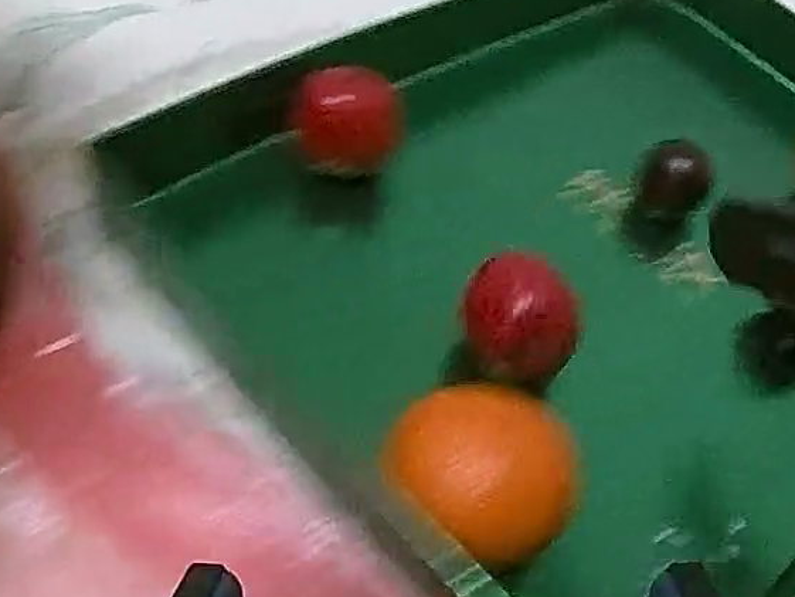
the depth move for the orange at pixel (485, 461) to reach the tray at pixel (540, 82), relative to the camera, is farther
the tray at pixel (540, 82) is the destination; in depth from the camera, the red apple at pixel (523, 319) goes farther
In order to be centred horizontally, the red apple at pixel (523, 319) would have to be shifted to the left.
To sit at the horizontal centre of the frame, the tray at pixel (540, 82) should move left.
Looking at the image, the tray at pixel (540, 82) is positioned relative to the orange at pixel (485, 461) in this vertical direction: up.
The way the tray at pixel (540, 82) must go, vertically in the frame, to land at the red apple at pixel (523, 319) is down.
